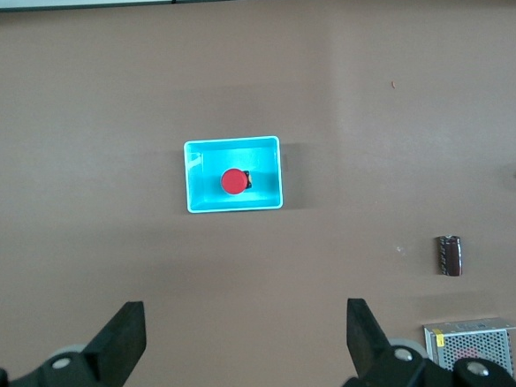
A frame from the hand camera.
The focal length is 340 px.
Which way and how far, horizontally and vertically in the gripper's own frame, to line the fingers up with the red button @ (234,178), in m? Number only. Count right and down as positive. (-0.042, -0.032)
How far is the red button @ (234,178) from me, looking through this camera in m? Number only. 0.508
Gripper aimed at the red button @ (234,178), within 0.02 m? no
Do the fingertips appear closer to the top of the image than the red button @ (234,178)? no
